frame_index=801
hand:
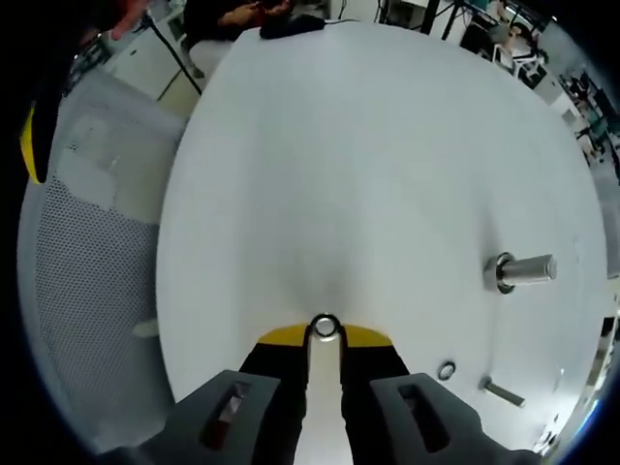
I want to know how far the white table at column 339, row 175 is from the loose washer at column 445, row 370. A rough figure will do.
18 cm
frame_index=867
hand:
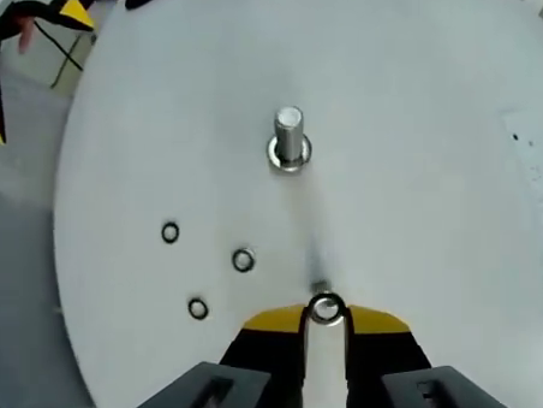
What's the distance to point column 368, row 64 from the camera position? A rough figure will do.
23 cm
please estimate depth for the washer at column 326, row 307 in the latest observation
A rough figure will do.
12 cm
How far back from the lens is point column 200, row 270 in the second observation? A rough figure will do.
20 cm
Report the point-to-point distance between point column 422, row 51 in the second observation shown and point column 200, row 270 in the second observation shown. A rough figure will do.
35 cm
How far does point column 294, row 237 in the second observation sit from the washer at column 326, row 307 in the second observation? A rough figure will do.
9 cm
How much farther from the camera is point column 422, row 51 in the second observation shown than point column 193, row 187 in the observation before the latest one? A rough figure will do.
8 cm
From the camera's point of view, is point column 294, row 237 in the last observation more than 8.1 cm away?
yes
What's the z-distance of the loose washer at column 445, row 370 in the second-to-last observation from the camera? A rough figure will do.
11 cm
